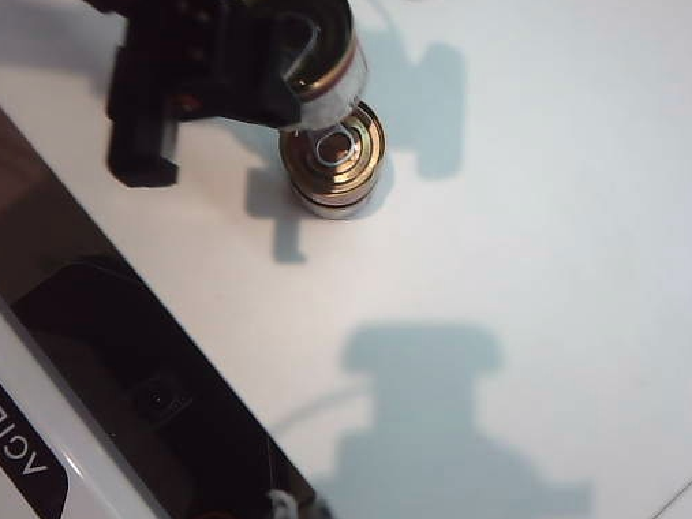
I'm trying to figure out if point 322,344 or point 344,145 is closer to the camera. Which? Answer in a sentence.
Point 344,145 is the nearer one.

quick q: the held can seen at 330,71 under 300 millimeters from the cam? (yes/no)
Yes

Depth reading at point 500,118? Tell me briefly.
Depth: 395 millimeters.

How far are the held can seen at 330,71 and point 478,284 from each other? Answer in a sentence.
My estimate is 188 millimeters.

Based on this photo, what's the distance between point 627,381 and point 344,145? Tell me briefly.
~226 millimeters

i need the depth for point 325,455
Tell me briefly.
369 millimeters.

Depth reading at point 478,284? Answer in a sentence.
It's about 383 millimeters away.

